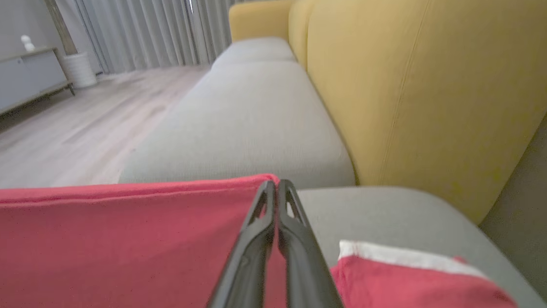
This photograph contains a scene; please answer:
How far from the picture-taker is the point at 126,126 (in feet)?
5.47

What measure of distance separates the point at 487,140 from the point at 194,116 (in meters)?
0.69

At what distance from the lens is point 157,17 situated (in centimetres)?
308.4

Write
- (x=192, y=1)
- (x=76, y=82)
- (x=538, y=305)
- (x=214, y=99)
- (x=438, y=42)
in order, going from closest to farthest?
1. (x=538, y=305)
2. (x=438, y=42)
3. (x=214, y=99)
4. (x=76, y=82)
5. (x=192, y=1)

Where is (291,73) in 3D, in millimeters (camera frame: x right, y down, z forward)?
(82, -366, 1117)

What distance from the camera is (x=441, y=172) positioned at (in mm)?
459

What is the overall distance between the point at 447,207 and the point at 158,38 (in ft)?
12.22

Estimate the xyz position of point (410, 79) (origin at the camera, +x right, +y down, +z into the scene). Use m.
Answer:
(0.219, -0.120, 0.390)

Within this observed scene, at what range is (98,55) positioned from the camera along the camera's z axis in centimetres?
327.9

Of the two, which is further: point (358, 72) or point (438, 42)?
point (358, 72)

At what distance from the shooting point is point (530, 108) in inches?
15.48

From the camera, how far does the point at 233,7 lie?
2.38m

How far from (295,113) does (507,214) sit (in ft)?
1.81

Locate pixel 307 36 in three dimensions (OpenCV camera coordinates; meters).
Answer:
(0.189, -0.657, 1.386)

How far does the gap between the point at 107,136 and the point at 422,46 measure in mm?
1741

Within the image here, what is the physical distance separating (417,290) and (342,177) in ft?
1.11

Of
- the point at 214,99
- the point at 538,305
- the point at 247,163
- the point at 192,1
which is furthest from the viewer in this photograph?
the point at 192,1

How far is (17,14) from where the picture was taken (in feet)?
7.34

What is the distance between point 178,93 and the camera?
2224 mm

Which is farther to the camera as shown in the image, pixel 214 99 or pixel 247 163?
pixel 214 99

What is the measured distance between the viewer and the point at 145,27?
10.368 ft

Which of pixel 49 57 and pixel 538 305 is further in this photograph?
pixel 49 57

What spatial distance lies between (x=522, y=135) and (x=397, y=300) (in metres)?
0.45
